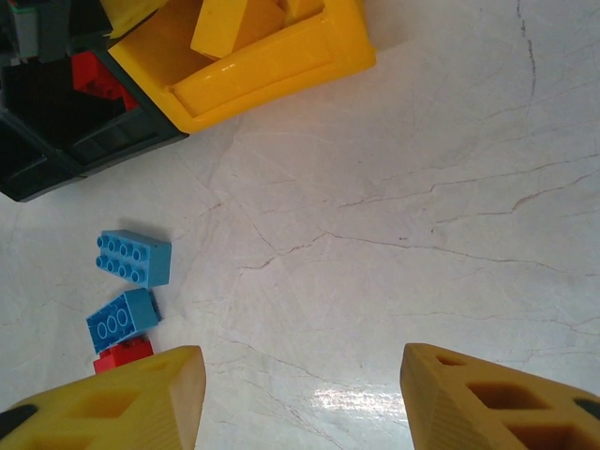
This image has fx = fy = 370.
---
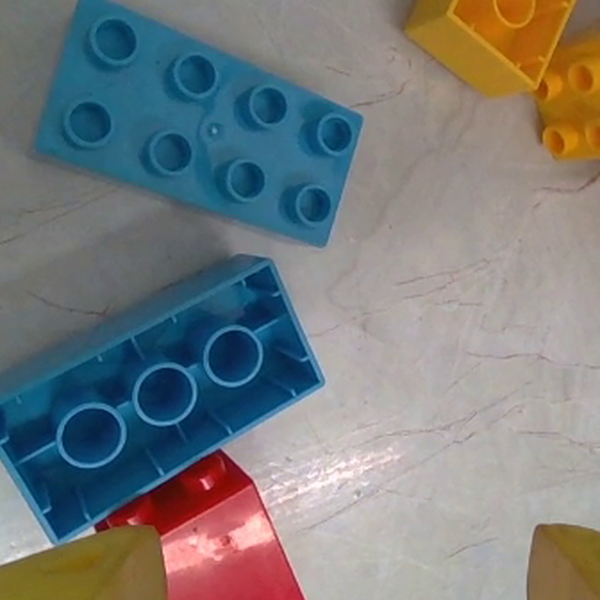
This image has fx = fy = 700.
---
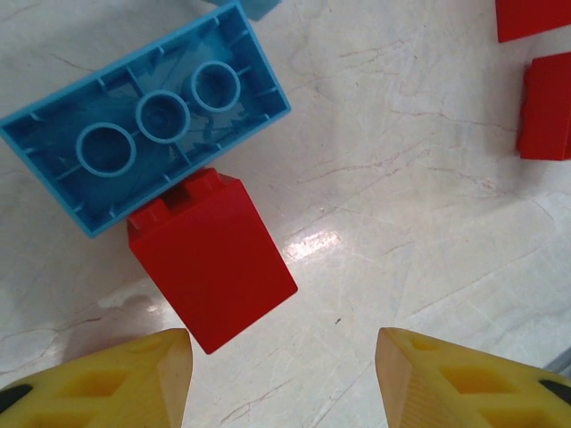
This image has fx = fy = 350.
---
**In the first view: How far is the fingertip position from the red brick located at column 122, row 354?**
Something like 0.232m.

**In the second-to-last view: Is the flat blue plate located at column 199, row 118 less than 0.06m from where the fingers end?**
No

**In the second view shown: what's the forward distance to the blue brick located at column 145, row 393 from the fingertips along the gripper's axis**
I'd say 0.054m.

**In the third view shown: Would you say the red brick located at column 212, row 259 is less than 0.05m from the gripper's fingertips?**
Yes

